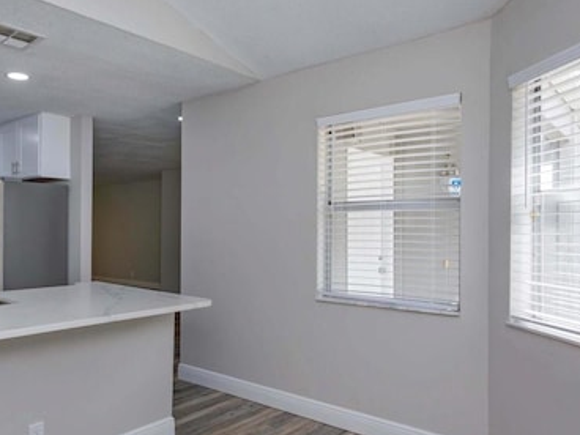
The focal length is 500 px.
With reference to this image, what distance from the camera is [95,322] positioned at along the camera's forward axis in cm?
209

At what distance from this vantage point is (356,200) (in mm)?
3308

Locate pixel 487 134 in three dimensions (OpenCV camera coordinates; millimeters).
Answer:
(1013, -422, 2858)

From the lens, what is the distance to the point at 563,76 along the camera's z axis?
243cm

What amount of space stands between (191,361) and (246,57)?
2429mm

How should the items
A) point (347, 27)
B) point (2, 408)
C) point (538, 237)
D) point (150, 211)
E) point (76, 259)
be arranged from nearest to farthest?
point (2, 408) < point (538, 237) < point (347, 27) < point (76, 259) < point (150, 211)

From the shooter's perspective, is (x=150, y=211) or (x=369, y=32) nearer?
(x=369, y=32)

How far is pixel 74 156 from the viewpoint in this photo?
14.7 feet

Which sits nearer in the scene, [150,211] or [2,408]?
[2,408]

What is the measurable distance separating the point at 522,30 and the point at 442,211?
96 centimetres

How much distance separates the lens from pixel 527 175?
260cm

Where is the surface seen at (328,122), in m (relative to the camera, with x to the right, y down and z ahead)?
(0.23, -0.61, 3.39)

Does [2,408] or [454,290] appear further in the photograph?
[454,290]

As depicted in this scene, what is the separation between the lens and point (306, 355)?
11.2 ft

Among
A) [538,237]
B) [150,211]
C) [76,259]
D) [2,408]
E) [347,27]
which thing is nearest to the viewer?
[2,408]

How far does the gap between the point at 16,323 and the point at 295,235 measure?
2008 mm

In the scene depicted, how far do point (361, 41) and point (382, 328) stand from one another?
1.72 metres

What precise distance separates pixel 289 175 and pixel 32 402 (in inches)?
85.6

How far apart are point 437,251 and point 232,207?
1559 millimetres

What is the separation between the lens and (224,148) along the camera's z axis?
12.9 feet

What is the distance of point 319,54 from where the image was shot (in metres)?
3.32

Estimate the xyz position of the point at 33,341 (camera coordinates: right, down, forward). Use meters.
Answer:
(-1.22, 0.59, 2.19)

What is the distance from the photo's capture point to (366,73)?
10.7 feet
